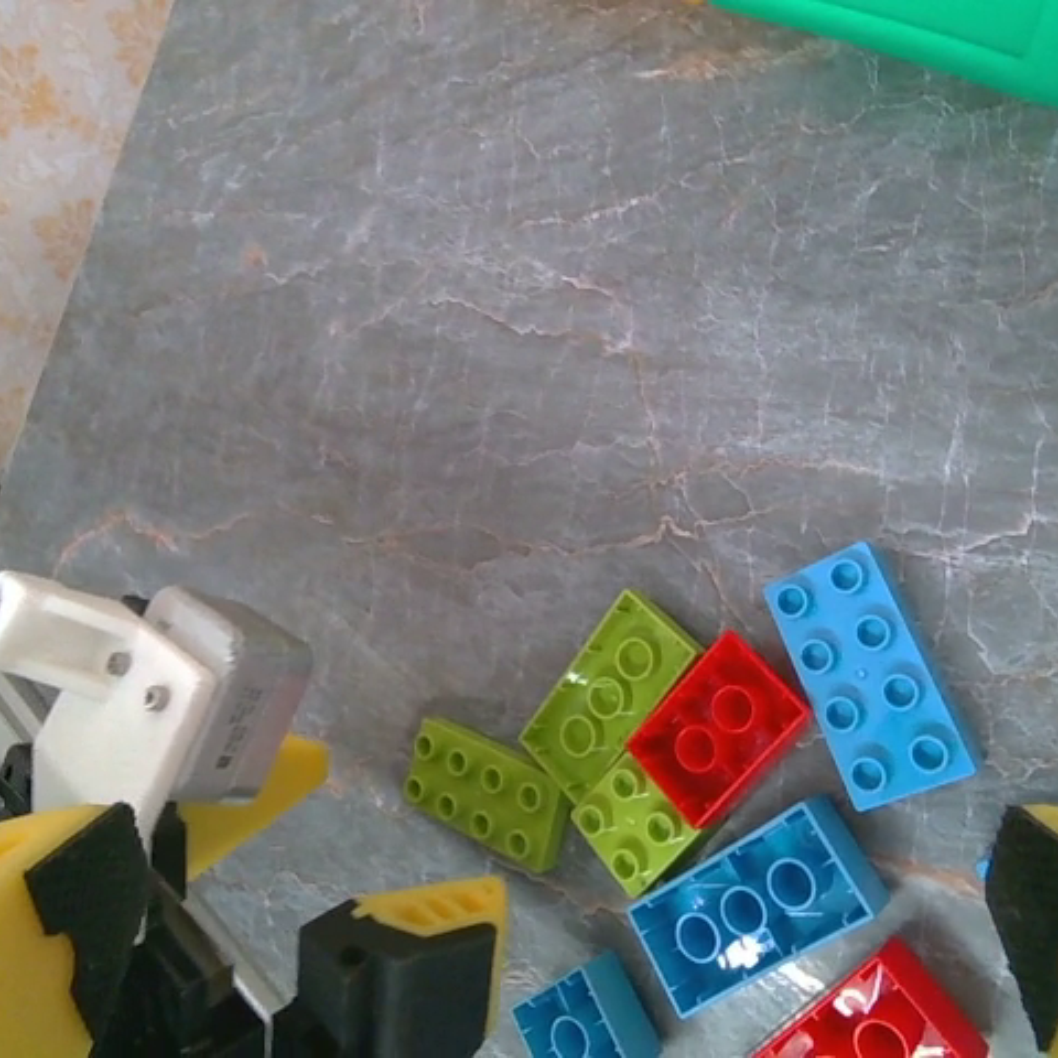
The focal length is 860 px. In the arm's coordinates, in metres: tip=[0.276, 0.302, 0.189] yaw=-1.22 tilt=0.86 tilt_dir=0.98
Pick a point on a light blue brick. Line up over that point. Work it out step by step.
Light blue brick: pixel (898, 739)
Where the gripper would land: (903, 763)
Error right in the image ≈ -0.001 m
Error up in the image ≈ 0.006 m
Image right, in the arm's axes = (cos(yaw), sin(yaw)) = (cos(-1.22), sin(-1.22)) = (0.344, -0.939)
Image up, in the arm's axes = (-sin(yaw), cos(yaw)) = (0.939, 0.344)
Move = error right × image right + error up × image up = -0.001 × (0.344, -0.939) + 0.006 × (0.939, 0.344) = (0.005, 0.003) m
Target = tip + move = (0.276, 0.302) + (0.005, 0.003) = (0.281, 0.305) m
Distance to move = √(0.005² + 0.003²) = 0.006 m
Lined up before the move (within 0.02 m)? 0.006 < 0.02, so yes
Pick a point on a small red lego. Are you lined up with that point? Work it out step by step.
Small red lego: pixel (732, 717)
Where the gripper would land: (903, 763)
Error right in the image ≈ -0.045 m
Error up in the image ≈ 0.011 m
Image right, in the arm's axes = (cos(yaw), sin(yaw)) = (cos(-1.22), sin(-1.22)) = (0.344, -0.939)
Image up, in the arm's axes = (-sin(yaw), cos(yaw)) = (0.939, 0.344)
Move = error right × image right + error up × image up = -0.045 × (0.344, -0.939) + 0.011 × (0.939, 0.344) = (-0.005, 0.046) m
Target = tip + move = (0.276, 0.302) + (-0.005, 0.046) = (0.271, 0.348) m
Distance to move = √((-0.005)² + 0.046²) = 0.046 m
Lined up (within 0.02 m)? 0.046 ≥ 0.02, so no
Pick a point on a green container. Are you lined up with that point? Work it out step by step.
Green container: pixel (1034, 49)
Where the gripper would land: (903, 763)
Error right in the image ≈ 0.049 m
Error up in the image ≈ 0.167 m
Image right, in the arm's axes = (cos(yaw), sin(yaw)) = (cos(-1.22), sin(-1.22)) = (0.344, -0.939)
Image up, in the arm's axes = (-sin(yaw), cos(yaw)) = (0.939, 0.344)
Move = error right × image right + error up × image up = 0.049 × (0.344, -0.939) + 0.167 × (0.939, 0.344) = (0.174, 0.011) m
Target = tip + move = (0.276, 0.302) + (0.174, 0.011) = (0.450, 0.313) m
Distance to move = √(0.174² + 0.011²) = 0.174 m
Lined up (within 0.02 m)? 0.174 ≥ 0.02, so no
